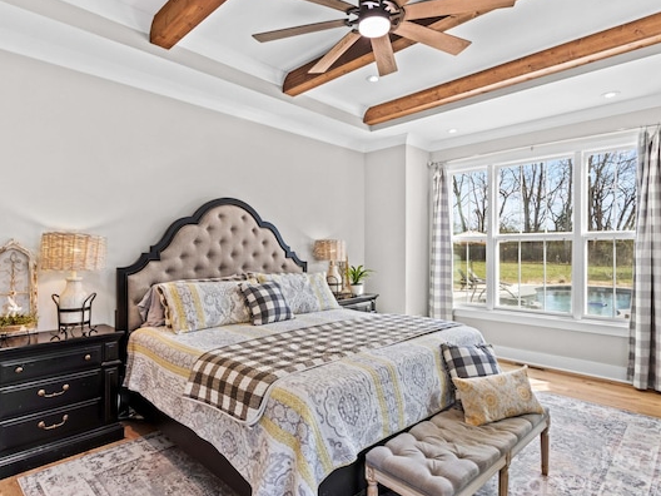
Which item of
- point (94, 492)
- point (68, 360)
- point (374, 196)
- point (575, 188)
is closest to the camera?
point (94, 492)

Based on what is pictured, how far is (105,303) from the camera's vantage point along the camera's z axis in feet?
10.3

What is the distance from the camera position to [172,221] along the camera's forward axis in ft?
11.6

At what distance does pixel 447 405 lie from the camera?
2.42 meters

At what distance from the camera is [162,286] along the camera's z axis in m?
3.01

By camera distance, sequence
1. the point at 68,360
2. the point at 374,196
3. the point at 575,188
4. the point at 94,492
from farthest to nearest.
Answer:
the point at 374,196
the point at 575,188
the point at 68,360
the point at 94,492

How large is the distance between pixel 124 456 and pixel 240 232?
2.04m

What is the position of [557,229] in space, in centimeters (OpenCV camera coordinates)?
(251, -20, 450)

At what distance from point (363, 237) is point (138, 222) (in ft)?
9.62

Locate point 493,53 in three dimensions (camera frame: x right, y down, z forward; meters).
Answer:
(1.37, -1.63, 3.43)

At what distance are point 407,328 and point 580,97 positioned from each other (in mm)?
2811

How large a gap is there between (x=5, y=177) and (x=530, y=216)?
193 inches

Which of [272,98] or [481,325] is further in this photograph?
[481,325]

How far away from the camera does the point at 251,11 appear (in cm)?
284

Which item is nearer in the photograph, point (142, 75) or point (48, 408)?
point (48, 408)

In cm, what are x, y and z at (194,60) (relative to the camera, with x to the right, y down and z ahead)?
(-108, -148, 323)

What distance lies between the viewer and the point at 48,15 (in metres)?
2.54

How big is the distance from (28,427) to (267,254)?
7.51 ft

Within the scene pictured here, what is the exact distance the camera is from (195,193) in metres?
3.69

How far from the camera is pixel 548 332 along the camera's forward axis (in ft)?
14.6

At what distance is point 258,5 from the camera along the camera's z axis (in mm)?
2768

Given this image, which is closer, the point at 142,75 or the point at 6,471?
the point at 6,471

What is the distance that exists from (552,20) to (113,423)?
418 centimetres
